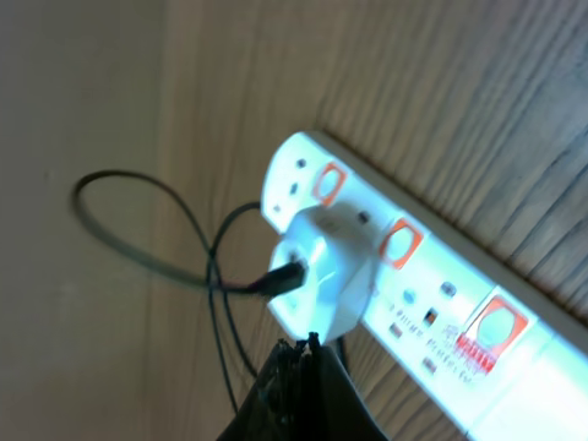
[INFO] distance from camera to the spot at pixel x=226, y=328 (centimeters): 42.1
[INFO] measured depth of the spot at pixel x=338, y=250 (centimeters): 18.3
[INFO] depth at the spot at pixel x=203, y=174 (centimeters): 40.0
